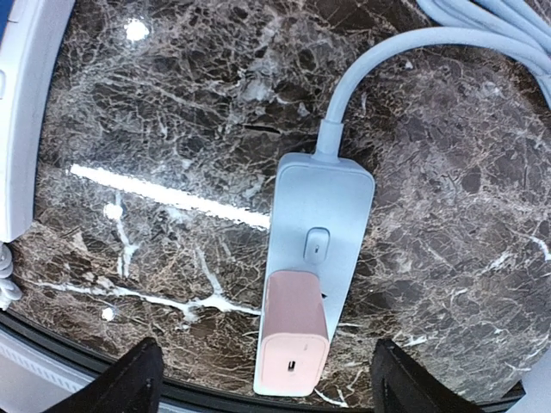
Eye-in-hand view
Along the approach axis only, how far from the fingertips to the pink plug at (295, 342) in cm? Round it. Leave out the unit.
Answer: 1
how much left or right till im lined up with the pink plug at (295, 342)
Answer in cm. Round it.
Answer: right by 1
